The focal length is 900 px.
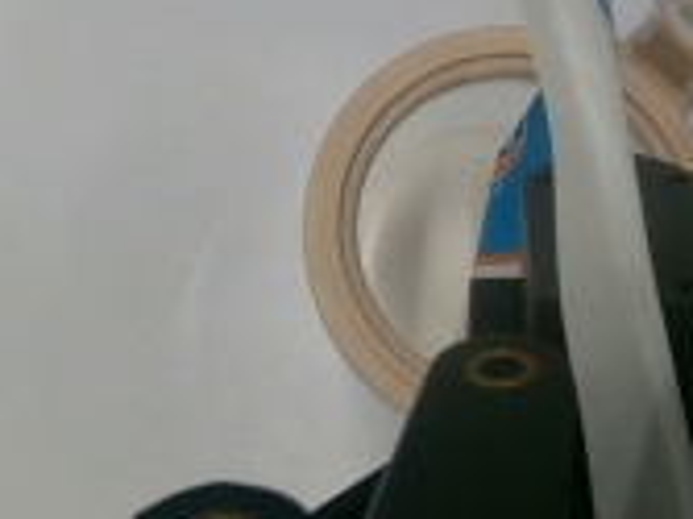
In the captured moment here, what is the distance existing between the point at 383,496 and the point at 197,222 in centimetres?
20.5

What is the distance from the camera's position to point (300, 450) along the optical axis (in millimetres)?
253

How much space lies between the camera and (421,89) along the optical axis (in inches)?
6.71

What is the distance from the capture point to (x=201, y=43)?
270 mm

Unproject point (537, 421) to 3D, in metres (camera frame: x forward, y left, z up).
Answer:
(0.070, -0.015, -0.013)

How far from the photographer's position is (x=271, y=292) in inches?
10.21

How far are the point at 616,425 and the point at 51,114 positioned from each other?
22.3 cm

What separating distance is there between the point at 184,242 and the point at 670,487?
202 millimetres

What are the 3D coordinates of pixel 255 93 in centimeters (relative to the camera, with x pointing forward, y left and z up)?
(26.8, 2.5, 4.7)

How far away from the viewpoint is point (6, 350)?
0.853 feet

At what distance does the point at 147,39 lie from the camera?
0.890ft

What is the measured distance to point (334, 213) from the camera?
0.166 m

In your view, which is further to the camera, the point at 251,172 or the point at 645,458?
the point at 251,172

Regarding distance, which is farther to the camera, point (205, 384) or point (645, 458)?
point (205, 384)

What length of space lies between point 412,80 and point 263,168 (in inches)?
4.01

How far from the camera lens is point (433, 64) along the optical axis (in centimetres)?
16.9

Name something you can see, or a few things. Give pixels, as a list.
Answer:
- blue label [508,180]
